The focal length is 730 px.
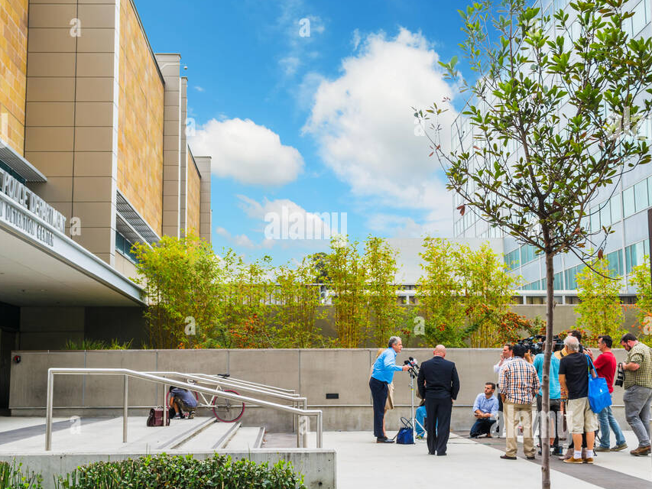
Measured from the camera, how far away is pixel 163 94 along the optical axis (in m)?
38.8

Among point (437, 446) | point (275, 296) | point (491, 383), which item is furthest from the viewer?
point (275, 296)

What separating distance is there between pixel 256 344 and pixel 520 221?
15.8 meters

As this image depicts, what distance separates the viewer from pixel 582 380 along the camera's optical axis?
10837 millimetres

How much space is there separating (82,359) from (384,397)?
7.72 meters

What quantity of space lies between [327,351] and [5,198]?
8257 mm

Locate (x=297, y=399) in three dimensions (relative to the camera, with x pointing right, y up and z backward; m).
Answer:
(-0.46, -2.48, -11.59)

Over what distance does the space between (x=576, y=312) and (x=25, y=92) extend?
20.2 meters

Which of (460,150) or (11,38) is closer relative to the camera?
(460,150)

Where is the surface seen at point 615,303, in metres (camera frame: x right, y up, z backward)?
(9.91, -2.04, -25.20)

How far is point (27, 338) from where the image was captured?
24447 millimetres

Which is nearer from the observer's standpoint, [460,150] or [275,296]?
[460,150]

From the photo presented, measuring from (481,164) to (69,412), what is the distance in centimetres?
1358

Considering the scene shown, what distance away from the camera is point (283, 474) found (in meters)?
6.56

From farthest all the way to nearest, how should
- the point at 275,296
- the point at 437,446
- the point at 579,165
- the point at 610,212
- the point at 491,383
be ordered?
the point at 610,212 → the point at 275,296 → the point at 491,383 → the point at 437,446 → the point at 579,165

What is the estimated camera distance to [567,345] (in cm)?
1107

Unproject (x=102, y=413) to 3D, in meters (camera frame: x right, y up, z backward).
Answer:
(-5.08, -3.84, -16.29)

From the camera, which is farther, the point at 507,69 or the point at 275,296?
the point at 275,296

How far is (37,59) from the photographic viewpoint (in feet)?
75.8

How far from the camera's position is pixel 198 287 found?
859 inches

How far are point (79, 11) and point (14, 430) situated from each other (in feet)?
51.3

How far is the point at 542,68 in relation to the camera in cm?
506

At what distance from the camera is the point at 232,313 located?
21.7 meters
